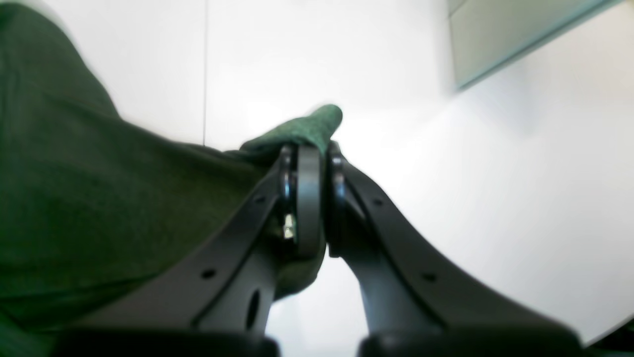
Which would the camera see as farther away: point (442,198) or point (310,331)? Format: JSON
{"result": "point (442,198)"}
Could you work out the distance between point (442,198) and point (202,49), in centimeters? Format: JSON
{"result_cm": 36.9}
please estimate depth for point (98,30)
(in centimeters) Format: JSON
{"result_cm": 28.6}
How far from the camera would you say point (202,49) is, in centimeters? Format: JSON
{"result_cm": 31.8}
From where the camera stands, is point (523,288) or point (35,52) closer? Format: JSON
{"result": "point (35,52)"}
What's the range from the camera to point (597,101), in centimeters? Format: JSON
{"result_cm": 52.8}
